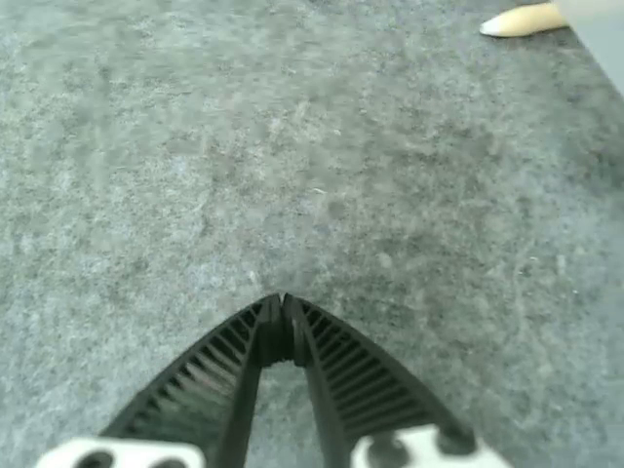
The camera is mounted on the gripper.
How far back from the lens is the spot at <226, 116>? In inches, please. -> 7.0 in
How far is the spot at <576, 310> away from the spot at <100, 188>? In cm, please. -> 18.1 cm
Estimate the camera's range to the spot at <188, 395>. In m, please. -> 0.088 m
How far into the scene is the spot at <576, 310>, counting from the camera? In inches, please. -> 6.3 in
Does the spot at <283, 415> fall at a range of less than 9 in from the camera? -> yes
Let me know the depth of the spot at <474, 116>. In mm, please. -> 182 mm
